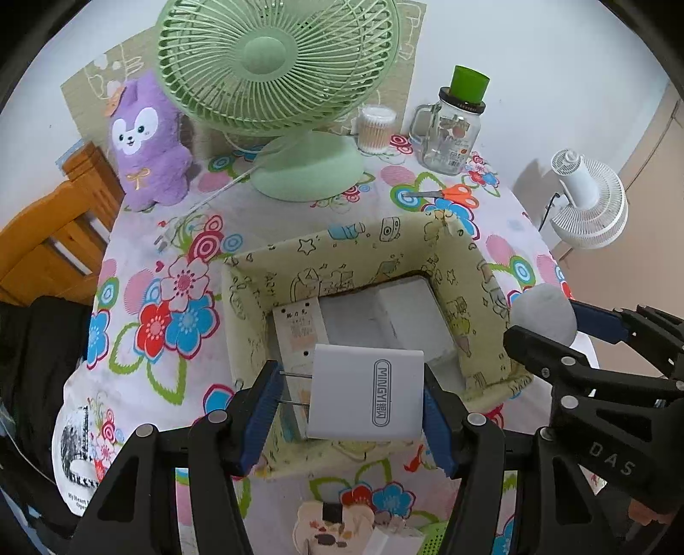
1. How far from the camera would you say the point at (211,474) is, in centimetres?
roughly 5.0 centimetres
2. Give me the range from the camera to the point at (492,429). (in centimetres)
roughly 6.6 centimetres
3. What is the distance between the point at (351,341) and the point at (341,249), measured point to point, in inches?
roughly 3.6 inches
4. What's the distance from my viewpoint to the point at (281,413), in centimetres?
roughly 19.4 centimetres
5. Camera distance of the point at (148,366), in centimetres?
roughly 22.5 centimetres
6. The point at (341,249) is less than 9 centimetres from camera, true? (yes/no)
no
